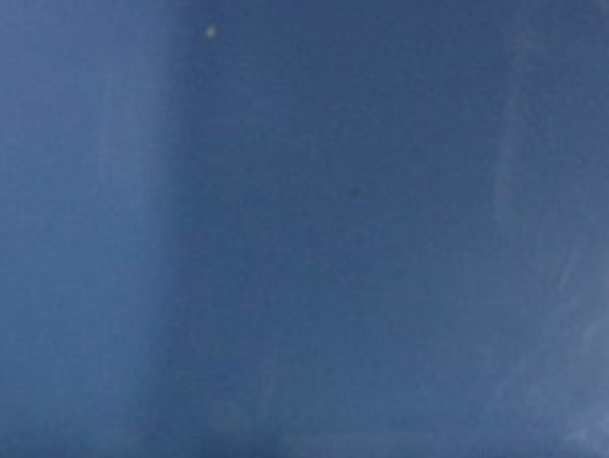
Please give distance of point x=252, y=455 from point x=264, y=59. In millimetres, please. about 66 mm
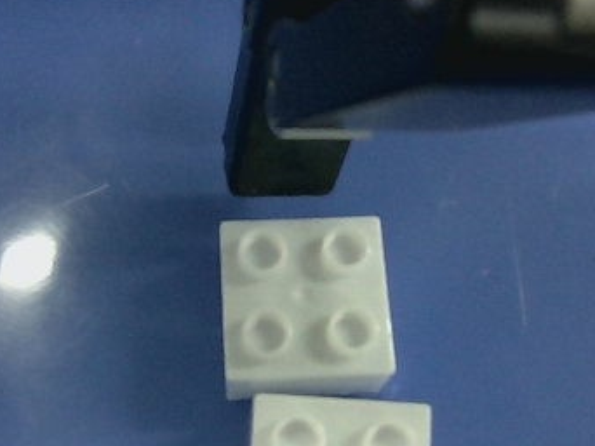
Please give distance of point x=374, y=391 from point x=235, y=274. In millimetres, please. about 38 mm
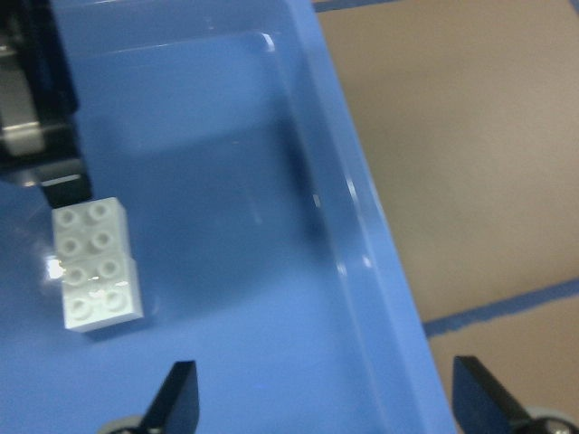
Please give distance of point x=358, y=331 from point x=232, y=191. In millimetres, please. about 109 mm
